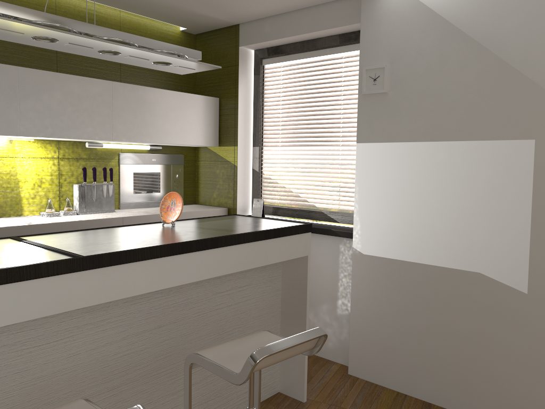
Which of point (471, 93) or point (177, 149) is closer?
point (471, 93)

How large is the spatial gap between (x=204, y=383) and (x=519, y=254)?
1878 millimetres

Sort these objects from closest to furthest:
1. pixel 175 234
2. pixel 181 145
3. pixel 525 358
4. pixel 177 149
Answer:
1. pixel 175 234
2. pixel 525 358
3. pixel 181 145
4. pixel 177 149

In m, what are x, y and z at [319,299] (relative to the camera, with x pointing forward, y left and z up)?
(3.65, -0.36, -0.74)

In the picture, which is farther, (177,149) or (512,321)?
(177,149)

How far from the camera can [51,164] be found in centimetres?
346

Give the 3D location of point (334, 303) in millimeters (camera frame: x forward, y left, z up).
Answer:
(3562, -468, -749)

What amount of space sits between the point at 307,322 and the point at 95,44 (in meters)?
1.95

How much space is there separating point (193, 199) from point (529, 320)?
117 inches

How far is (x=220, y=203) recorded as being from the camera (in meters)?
4.31

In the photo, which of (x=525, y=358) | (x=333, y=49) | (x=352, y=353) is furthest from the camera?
(x=333, y=49)

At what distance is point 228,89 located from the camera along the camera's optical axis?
4.16m

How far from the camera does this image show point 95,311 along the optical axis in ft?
6.74

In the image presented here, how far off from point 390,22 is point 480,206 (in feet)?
4.24

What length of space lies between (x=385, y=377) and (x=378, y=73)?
6.66 ft

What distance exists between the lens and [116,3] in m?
3.55

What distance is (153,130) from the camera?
3.72 meters

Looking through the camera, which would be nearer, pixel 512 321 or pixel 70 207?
pixel 512 321

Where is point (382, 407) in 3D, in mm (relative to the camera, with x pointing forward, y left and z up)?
(2933, -683, -1259)

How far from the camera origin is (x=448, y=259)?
2.87 meters

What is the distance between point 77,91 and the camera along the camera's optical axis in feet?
10.6

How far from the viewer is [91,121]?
3.32m

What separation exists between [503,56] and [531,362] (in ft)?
5.55
